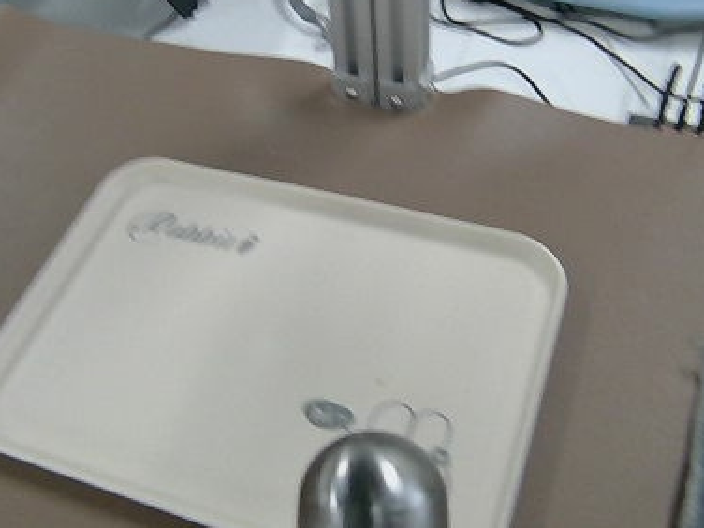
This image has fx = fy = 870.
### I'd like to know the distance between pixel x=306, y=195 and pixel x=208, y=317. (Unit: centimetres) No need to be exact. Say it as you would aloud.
ten centimetres

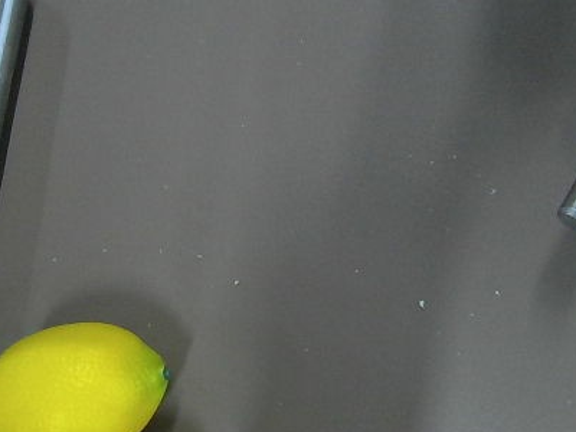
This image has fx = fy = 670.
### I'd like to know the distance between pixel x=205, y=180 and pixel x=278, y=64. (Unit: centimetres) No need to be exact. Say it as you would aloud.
seven centimetres

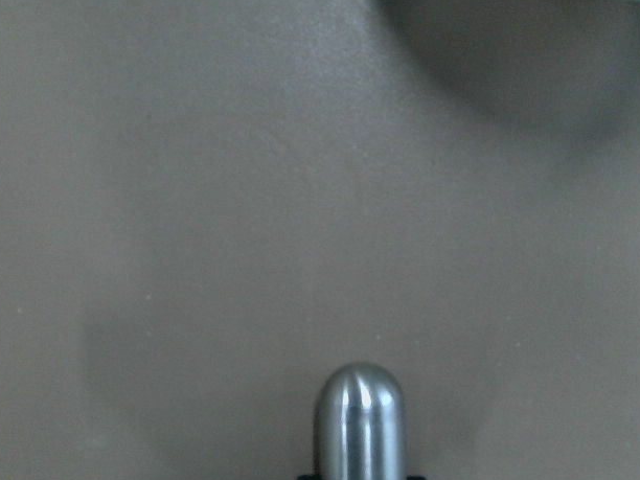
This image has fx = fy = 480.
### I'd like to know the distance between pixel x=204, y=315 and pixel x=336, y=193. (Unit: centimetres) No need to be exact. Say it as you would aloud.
six centimetres

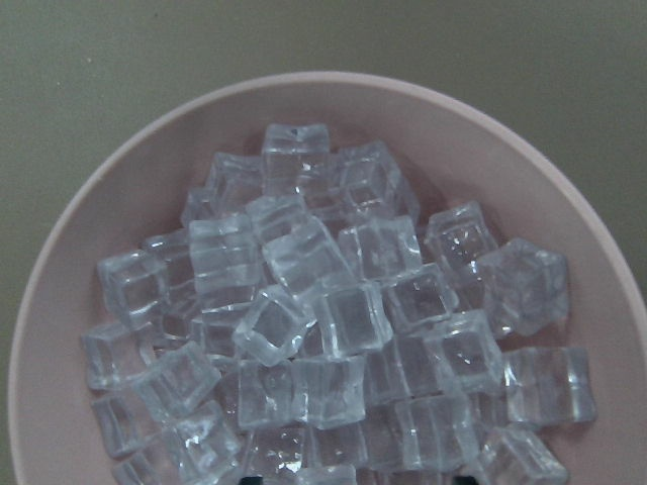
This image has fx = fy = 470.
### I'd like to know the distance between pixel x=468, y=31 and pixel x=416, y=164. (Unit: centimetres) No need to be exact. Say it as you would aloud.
ten centimetres

